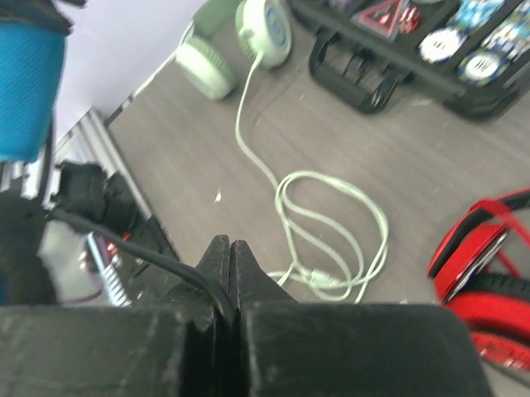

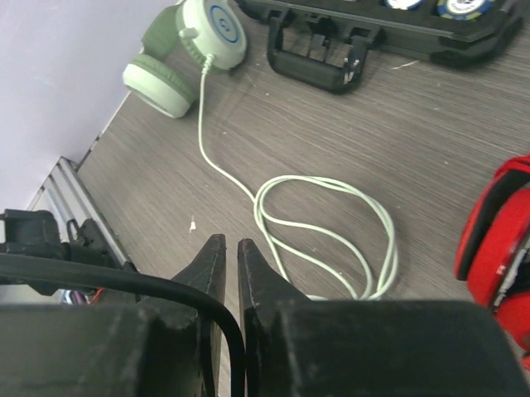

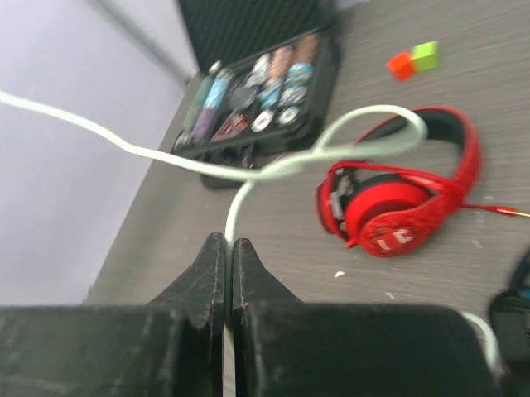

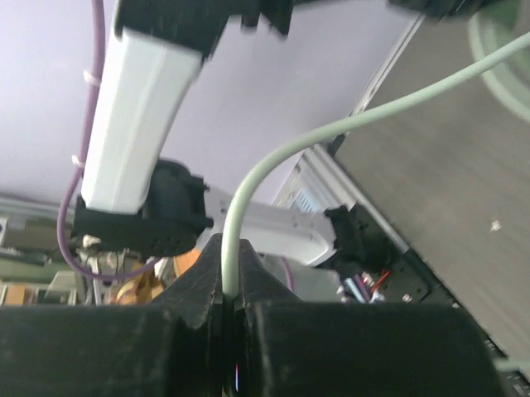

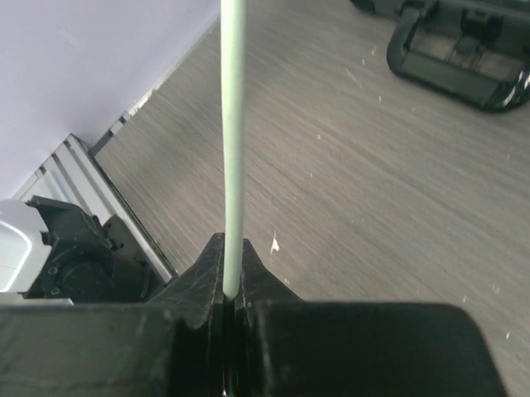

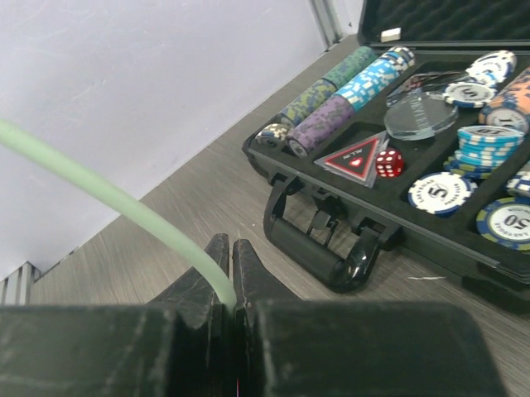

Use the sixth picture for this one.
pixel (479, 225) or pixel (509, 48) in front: pixel (479, 225)
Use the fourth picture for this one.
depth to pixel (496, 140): 48.5cm
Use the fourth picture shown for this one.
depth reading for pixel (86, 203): 31.0cm
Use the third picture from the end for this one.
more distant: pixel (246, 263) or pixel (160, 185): pixel (160, 185)
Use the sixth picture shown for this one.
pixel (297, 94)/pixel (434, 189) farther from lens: pixel (297, 94)
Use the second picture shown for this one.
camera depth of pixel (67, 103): 65.1cm
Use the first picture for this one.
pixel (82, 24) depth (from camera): 62.9cm
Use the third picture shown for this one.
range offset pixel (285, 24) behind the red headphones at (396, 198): 30.9cm
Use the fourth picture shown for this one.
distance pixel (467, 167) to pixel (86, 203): 48.2cm
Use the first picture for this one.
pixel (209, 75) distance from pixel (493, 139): 36.5cm
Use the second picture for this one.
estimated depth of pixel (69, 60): 61.7cm
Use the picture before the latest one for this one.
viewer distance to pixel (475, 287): 28.9cm
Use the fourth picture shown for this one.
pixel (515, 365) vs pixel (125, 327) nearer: pixel (125, 327)
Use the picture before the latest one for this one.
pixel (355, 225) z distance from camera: 34.3cm
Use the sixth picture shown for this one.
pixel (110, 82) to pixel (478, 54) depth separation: 21.6cm
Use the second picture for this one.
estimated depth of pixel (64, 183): 64.9cm
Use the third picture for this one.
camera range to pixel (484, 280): 34.0cm
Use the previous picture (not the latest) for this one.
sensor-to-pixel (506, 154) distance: 31.9cm
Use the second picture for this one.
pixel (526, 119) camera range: 29.5cm
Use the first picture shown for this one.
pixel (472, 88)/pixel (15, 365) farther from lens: pixel (472, 88)
